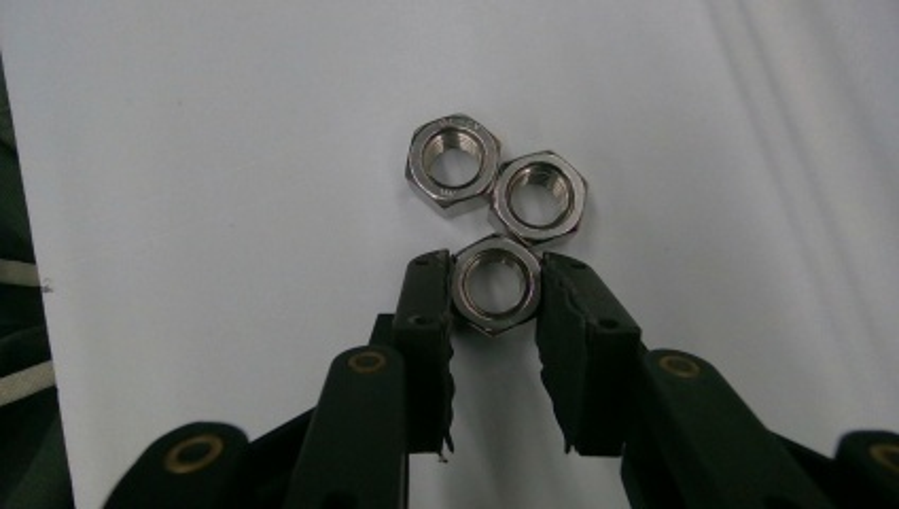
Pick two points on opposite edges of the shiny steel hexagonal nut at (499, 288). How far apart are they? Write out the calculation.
True span ≈ 1.7 cm
Opposite edges: (476, 242), (517, 324)
Span in the image = √((517 - 476)² + (324 - 242)²) = 92 px
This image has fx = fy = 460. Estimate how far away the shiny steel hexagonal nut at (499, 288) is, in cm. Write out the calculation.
Depth = focal length · true span / span in the image = 460 · 1.7 / 92 = 8.5 cm
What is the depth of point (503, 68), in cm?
12.3
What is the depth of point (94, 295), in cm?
11.9
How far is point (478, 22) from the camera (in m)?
0.13
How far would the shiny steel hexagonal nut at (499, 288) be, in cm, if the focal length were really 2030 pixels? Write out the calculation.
Depth = focal length · true span / span in the image = 2030 · 1.7 / 92 = 37.5 cm
